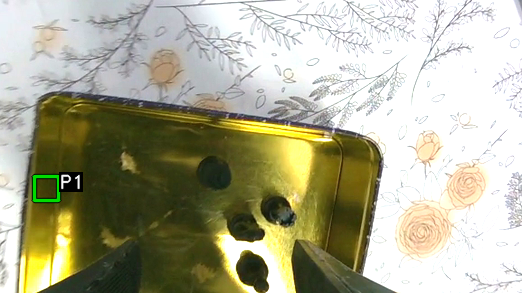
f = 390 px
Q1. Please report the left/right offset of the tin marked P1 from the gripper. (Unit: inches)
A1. left: 3.5

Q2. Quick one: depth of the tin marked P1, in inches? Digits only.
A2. 7.8

